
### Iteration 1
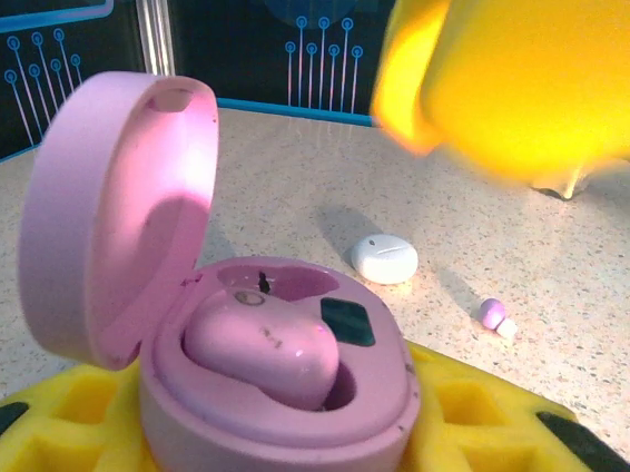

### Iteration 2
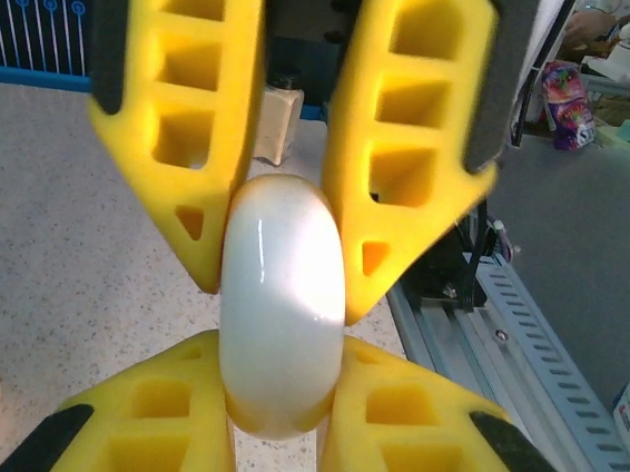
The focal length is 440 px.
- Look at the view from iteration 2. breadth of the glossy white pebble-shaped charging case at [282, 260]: 1.8 cm
